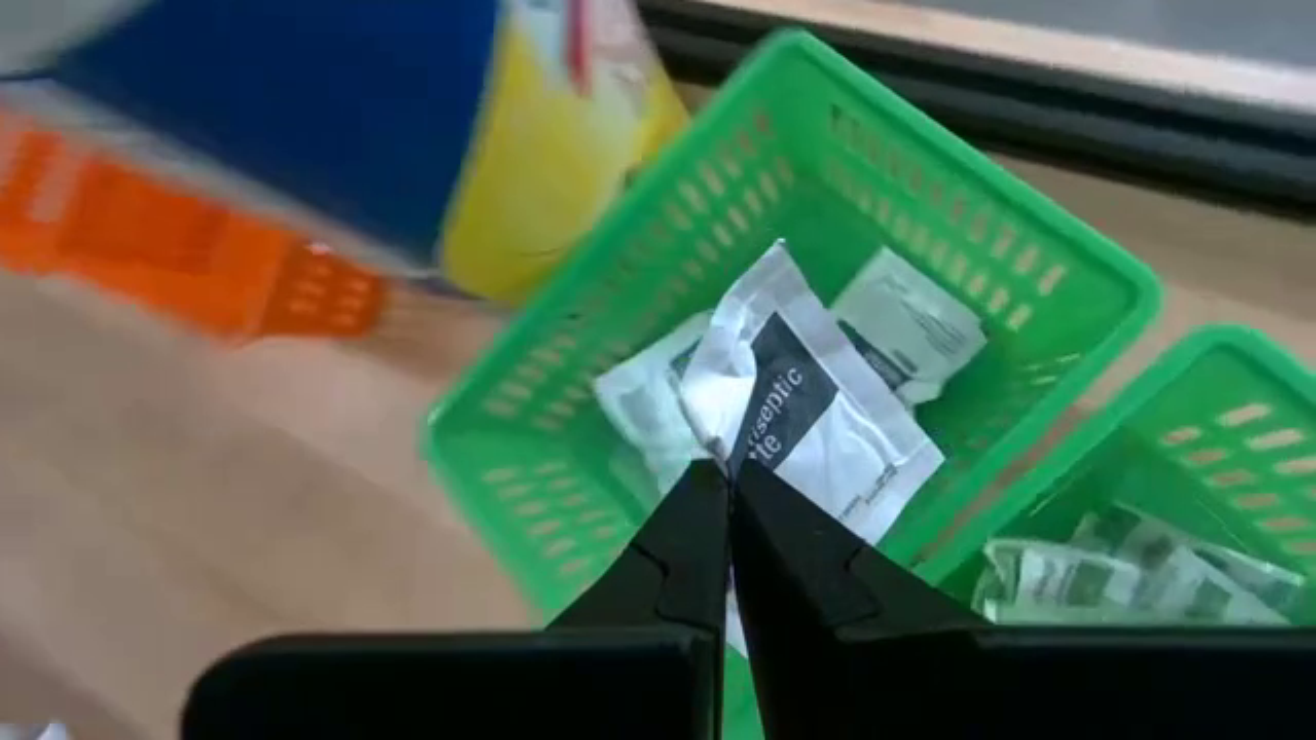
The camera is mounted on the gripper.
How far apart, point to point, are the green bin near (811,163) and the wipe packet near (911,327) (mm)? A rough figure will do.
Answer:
60 mm
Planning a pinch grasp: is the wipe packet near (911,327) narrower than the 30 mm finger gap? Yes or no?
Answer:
no
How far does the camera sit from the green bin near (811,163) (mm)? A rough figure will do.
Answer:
207 mm
